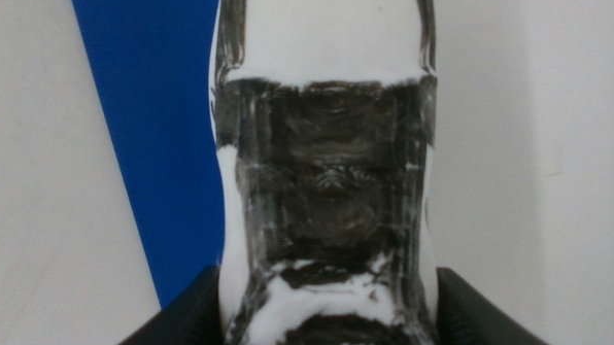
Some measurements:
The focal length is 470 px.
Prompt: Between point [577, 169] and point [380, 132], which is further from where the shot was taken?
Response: point [577, 169]

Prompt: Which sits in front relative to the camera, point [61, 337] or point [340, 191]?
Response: point [340, 191]

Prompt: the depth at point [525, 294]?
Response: 0.217 metres

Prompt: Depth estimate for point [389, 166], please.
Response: 0.096 metres

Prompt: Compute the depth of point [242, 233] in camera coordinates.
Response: 0.097 metres

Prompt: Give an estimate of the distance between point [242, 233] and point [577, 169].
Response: 0.172 metres

